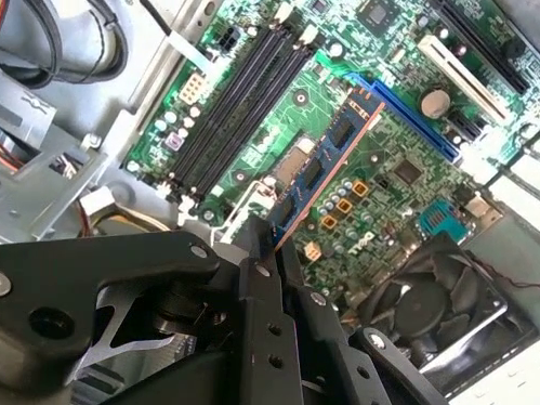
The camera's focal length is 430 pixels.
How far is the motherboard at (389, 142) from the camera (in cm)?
31.7
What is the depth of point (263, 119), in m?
0.314
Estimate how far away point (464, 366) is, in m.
0.258
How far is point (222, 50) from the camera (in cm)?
29.2
